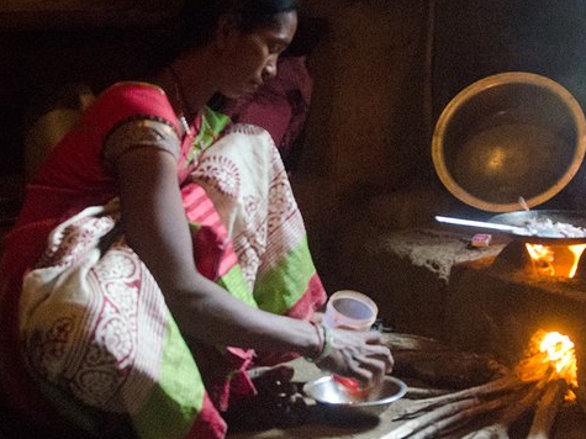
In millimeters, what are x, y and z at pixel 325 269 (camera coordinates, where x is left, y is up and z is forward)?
(-137, -212, 4302)

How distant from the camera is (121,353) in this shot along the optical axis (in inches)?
85.9

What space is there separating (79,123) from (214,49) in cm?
38

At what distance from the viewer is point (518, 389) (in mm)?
2909

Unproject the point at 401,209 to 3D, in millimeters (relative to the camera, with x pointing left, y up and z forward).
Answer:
(-438, 42, 4071)

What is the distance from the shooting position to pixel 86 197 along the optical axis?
2.46m

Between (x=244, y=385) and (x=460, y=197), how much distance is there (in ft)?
4.58

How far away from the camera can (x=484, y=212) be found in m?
4.03

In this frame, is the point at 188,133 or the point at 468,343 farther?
the point at 468,343

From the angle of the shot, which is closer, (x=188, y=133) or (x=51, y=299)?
(x=51, y=299)

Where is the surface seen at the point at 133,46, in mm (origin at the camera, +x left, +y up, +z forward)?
(716, 784, 4668)

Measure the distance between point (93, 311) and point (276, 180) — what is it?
2.78ft

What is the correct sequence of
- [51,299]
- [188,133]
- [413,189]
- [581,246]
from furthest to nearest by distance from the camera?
[413,189]
[581,246]
[188,133]
[51,299]

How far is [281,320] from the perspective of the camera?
240 centimetres

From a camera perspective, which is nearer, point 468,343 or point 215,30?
point 215,30

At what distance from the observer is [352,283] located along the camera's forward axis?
414 cm

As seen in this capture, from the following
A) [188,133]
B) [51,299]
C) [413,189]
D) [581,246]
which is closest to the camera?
[51,299]

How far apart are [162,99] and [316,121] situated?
2014 millimetres

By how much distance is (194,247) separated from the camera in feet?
8.13

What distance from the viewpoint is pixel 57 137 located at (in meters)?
3.99

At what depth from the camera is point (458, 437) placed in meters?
2.70

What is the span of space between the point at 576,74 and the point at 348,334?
80.9 inches

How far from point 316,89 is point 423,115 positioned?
48 centimetres
